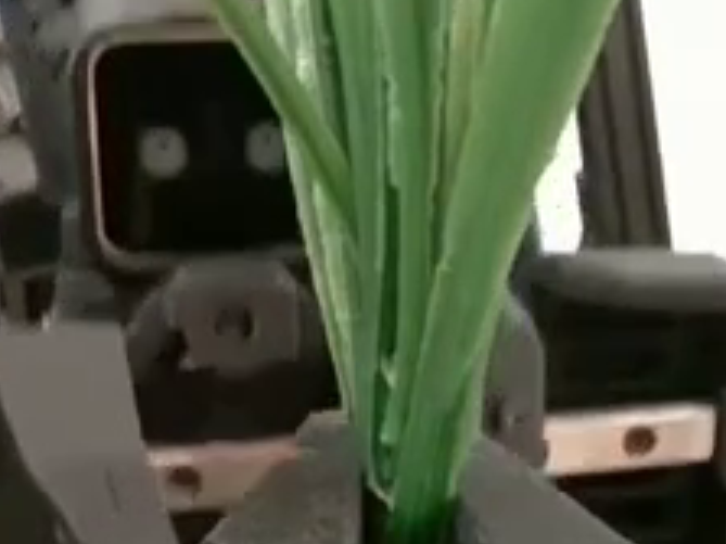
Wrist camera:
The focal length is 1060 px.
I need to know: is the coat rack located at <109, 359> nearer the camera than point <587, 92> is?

I can't see the coat rack here.

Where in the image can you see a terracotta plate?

This image doesn't seem to have a terracotta plate in it.

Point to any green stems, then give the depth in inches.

<457, 177>, 4 in

